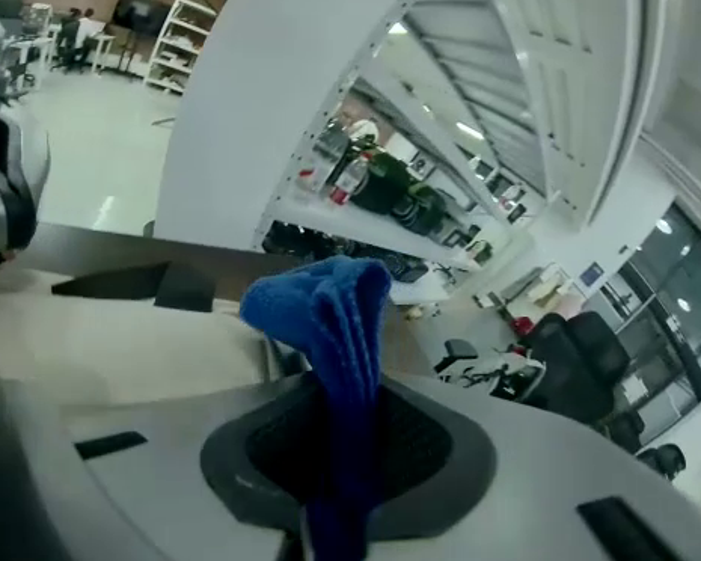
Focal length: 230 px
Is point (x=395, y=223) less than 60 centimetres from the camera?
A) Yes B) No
B
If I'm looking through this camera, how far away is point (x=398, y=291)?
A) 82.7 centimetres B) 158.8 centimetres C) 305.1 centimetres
B
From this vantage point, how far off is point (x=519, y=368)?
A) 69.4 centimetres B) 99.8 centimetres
A
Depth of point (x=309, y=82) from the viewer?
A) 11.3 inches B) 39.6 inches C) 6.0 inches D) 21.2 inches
A
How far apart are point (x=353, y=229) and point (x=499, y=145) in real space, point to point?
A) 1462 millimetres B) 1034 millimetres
A
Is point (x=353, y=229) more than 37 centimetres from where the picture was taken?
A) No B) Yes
B
